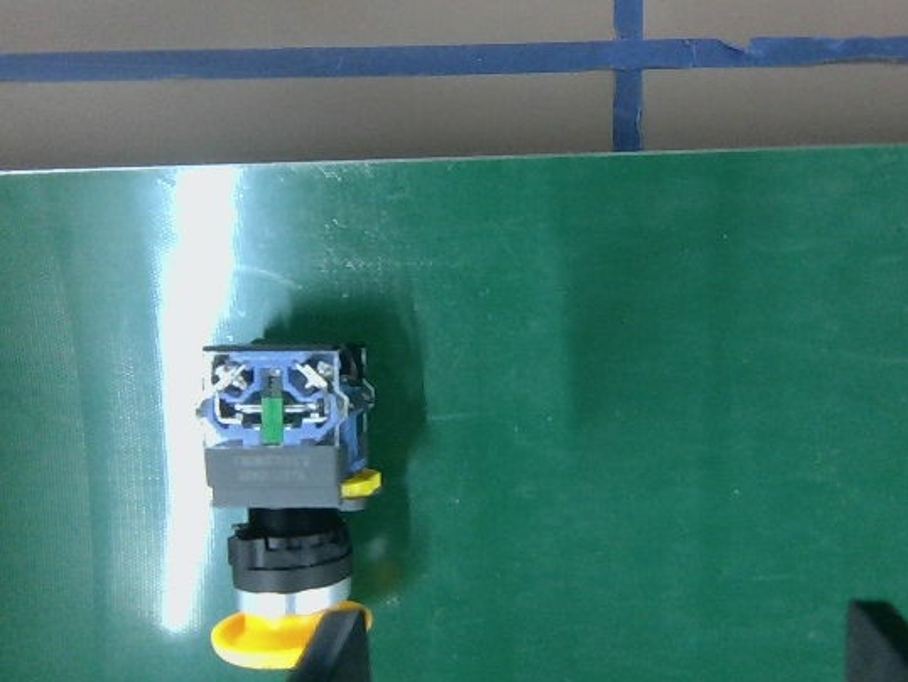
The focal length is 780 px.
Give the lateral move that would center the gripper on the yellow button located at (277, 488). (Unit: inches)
3.1 left
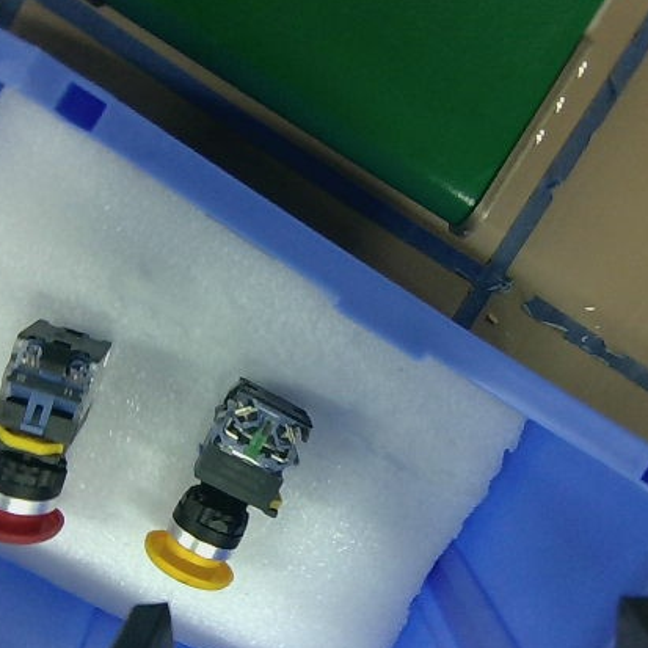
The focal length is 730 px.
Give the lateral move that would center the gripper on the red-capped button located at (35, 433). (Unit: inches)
4.7 left
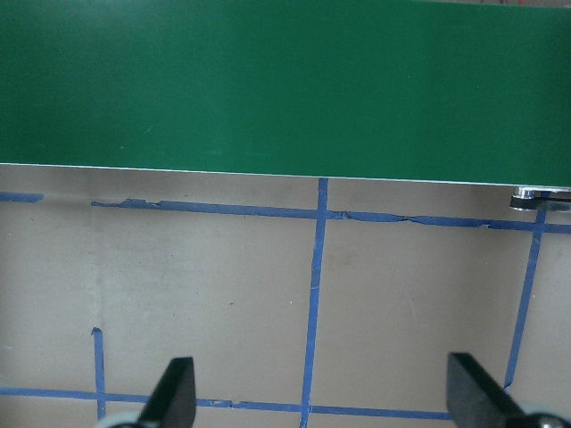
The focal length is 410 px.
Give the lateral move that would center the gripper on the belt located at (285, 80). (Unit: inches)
0.5 left
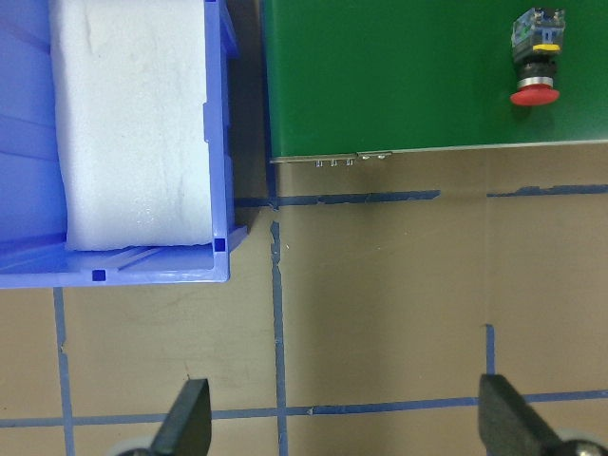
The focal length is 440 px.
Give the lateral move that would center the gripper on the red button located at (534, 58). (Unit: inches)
7.2 right
